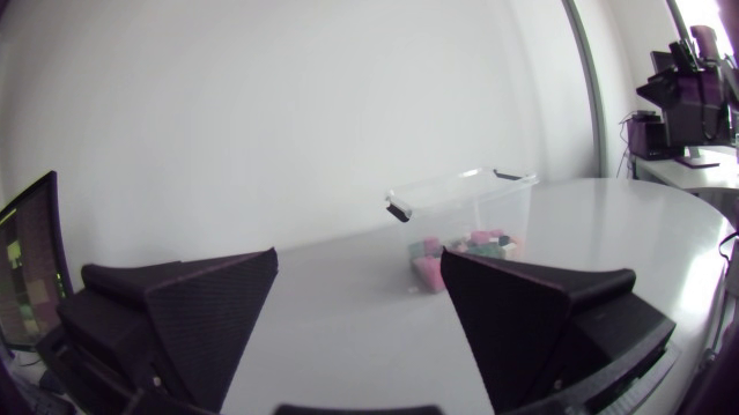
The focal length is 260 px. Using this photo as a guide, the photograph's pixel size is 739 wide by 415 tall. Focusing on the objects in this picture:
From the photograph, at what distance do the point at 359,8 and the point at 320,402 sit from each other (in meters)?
1.00

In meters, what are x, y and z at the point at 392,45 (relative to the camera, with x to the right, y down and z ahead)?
(0.081, -0.525, 0.737)

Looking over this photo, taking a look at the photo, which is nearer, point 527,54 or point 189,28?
point 189,28

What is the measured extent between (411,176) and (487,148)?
0.33 m

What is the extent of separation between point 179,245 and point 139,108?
513mm

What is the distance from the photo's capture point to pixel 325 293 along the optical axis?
54.1 centimetres

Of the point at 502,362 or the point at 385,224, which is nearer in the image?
the point at 502,362

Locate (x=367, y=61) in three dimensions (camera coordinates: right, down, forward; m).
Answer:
(-0.004, -0.457, 0.734)

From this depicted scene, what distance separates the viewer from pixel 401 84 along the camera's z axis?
775 millimetres

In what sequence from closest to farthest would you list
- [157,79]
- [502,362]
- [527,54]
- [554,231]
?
[502,362] → [554,231] → [157,79] → [527,54]

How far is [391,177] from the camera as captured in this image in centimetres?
84.0

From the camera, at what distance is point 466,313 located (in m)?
0.09

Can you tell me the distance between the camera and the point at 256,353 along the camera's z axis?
1.212 ft

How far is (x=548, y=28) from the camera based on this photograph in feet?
2.76

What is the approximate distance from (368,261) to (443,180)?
0.27m

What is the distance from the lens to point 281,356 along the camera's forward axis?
1.182ft

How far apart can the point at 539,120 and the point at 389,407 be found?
1161 millimetres

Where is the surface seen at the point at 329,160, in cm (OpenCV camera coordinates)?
(-12.3, -14.4, 78.4)

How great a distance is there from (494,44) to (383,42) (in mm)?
474

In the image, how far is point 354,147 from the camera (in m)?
0.79

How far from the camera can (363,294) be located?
512mm

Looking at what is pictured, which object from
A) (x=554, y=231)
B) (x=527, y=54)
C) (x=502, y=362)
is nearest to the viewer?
(x=502, y=362)

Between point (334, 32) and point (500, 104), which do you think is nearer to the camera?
point (334, 32)
